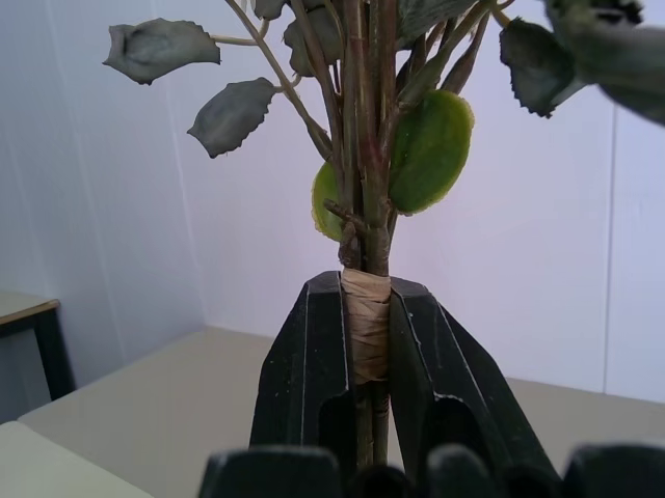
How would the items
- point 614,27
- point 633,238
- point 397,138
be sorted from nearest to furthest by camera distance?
point 614,27 → point 397,138 → point 633,238

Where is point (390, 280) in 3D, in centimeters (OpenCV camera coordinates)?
(1.4, 0.7, 9.1)

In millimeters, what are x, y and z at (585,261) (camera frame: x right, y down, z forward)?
(329, 17, 517)

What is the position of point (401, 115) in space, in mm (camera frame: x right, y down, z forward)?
(17, -30, 92)

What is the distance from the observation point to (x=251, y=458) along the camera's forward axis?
0.050 meters

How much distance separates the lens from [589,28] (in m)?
0.075

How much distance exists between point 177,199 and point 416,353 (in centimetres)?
89.2

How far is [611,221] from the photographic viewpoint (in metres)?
0.492

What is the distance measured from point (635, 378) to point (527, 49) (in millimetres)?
597

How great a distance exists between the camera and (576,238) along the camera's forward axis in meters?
0.516

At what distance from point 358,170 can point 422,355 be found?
46 mm

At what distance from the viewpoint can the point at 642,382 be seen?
0.517 metres

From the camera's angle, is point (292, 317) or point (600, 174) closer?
point (292, 317)

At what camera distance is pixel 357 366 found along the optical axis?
8.3 cm

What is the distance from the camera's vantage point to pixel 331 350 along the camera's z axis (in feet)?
0.216

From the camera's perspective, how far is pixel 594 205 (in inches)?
19.55

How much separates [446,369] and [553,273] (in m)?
0.553

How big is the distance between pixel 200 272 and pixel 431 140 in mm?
871

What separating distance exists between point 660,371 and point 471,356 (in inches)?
23.64

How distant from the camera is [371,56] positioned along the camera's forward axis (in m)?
0.088

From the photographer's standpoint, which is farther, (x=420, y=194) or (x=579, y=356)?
(x=579, y=356)

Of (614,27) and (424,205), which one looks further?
(424,205)

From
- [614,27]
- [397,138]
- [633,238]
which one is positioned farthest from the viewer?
[633,238]
